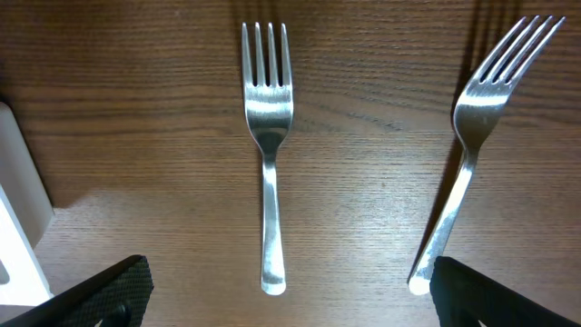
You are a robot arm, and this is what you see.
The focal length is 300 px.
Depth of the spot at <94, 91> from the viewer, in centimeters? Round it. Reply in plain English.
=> The camera sees the spot at <94, 91> at a depth of 16 centimetres.
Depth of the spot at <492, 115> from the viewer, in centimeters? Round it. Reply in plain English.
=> The camera sees the spot at <492, 115> at a depth of 16 centimetres.
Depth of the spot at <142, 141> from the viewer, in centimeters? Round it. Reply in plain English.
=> The camera sees the spot at <142, 141> at a depth of 17 centimetres.
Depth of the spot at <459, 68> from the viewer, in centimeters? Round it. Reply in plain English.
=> The camera sees the spot at <459, 68> at a depth of 15 centimetres.
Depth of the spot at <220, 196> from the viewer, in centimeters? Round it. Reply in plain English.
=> The camera sees the spot at <220, 196> at a depth of 19 centimetres.
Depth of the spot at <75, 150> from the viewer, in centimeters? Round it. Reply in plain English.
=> The camera sees the spot at <75, 150> at a depth of 18 centimetres.
